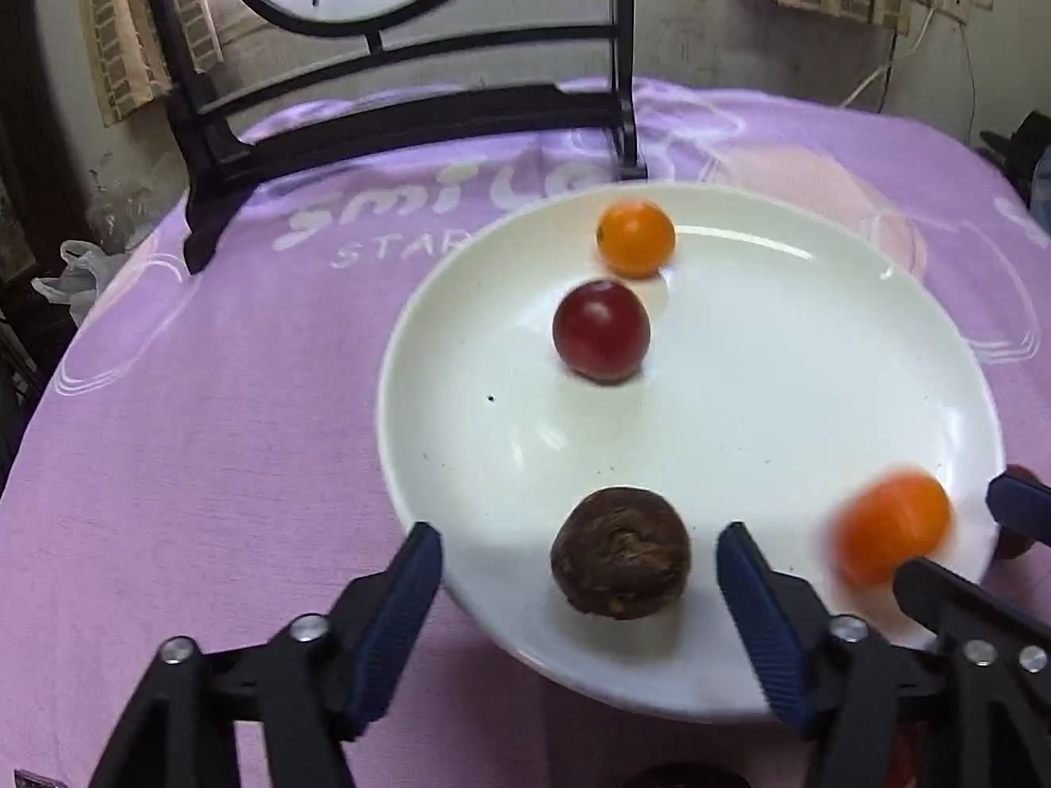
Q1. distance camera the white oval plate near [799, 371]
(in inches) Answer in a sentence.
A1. Looking through the camera, the white oval plate near [799, 371] is about 8.0 in away.

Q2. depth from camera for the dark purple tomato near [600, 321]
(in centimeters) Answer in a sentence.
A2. The distance from the camera to the dark purple tomato near [600, 321] is 18.2 cm.

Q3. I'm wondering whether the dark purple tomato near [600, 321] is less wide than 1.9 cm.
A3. no

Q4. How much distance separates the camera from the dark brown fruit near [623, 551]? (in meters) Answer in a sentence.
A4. The range from the camera to the dark brown fruit near [623, 551] is 0.136 m.

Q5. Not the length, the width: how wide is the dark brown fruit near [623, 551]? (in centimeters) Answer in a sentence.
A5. In reality, the dark brown fruit near [623, 551] is 4.1 cm wide.

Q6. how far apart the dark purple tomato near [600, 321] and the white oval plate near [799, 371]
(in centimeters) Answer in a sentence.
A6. Going straight from the dark purple tomato near [600, 321] to the white oval plate near [799, 371] covers 9.5 cm.

